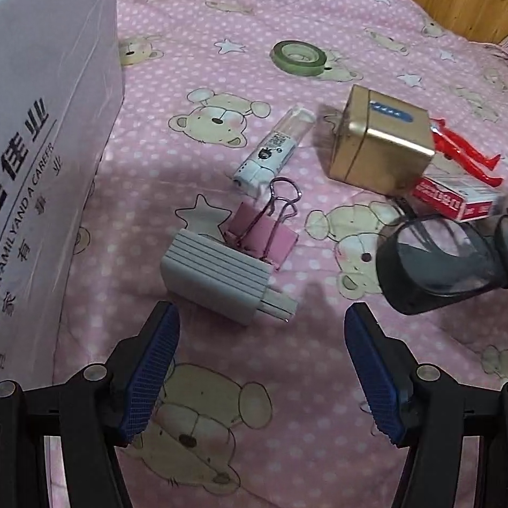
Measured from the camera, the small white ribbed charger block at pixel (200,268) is 12.6 cm away.
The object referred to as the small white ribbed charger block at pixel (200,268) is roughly 6.0 cm long.
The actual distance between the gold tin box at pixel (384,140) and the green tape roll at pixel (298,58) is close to 14.3 cm.
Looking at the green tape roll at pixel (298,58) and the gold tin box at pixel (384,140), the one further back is the green tape roll.
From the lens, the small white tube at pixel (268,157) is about 18.8 cm away.
